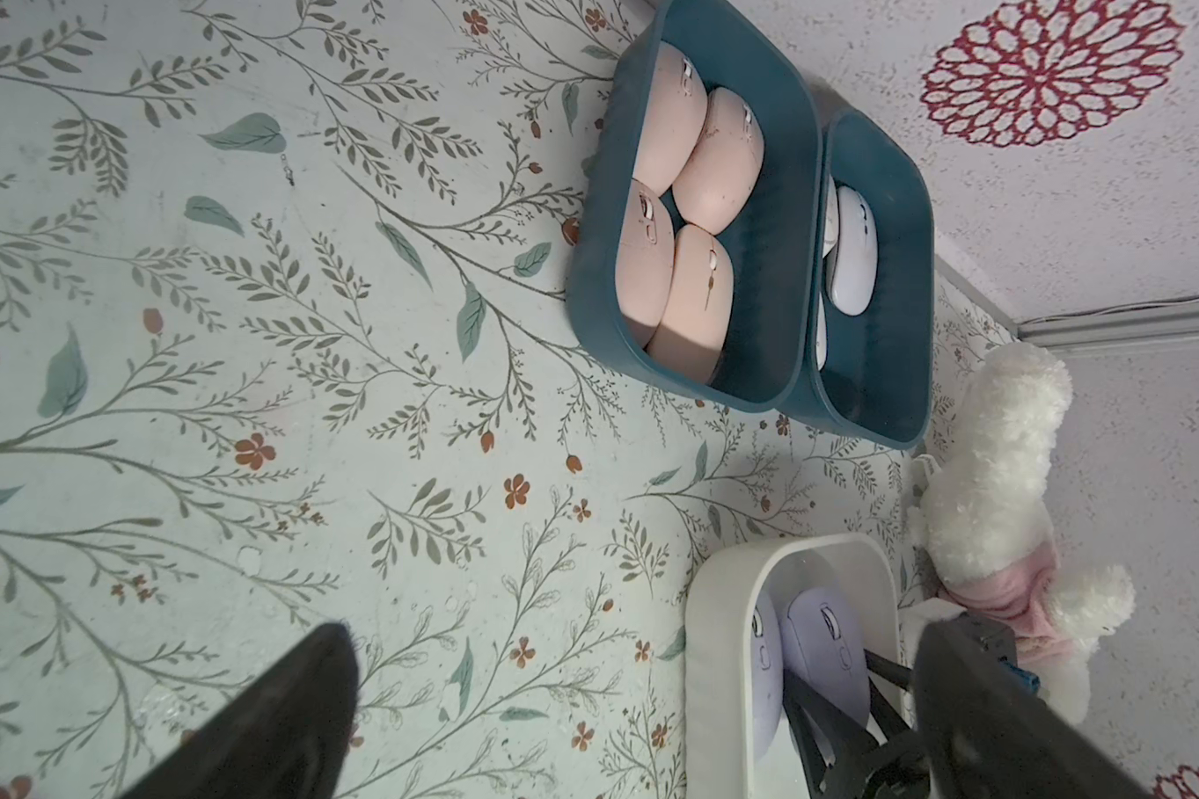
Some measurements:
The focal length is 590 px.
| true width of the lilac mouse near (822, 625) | 54 millimetres |
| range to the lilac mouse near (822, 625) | 402 millimetres |
